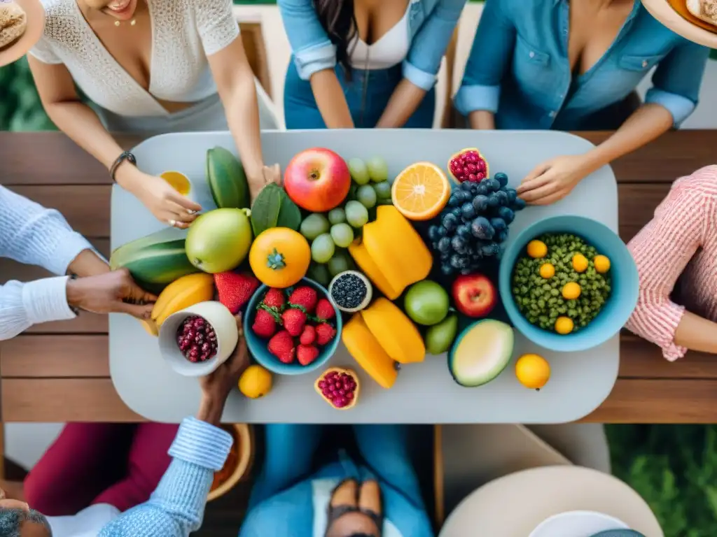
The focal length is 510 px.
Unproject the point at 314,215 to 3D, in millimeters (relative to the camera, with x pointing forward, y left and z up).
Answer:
(901, 77, 93)

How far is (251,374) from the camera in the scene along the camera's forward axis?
38.2 inches

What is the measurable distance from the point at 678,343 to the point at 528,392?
333 mm

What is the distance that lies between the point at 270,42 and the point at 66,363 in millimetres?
1329

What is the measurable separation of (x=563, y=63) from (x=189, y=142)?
815 mm

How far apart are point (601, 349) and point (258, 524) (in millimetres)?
814

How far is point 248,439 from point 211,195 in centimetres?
61

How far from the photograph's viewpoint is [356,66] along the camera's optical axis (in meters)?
1.26

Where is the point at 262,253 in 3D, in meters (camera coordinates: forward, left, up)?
(0.84, 0.16, 0.02)

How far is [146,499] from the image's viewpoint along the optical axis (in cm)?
130

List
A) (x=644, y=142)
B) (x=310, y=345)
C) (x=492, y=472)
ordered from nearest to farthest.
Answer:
(x=310, y=345) < (x=644, y=142) < (x=492, y=472)

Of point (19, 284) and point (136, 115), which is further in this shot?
point (136, 115)

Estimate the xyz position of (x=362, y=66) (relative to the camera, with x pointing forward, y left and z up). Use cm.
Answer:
(126, -1, 50)

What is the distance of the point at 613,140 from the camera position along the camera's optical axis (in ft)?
3.50

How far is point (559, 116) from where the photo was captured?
1324 mm

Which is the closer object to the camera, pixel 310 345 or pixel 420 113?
pixel 310 345

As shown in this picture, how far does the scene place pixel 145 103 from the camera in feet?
3.83

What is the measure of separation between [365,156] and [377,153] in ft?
0.08

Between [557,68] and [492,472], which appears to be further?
[492,472]

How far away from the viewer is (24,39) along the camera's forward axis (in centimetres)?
81

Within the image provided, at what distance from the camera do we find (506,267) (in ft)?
2.97

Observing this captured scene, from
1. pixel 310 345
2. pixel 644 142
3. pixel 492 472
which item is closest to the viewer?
pixel 310 345

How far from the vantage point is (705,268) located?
101 centimetres
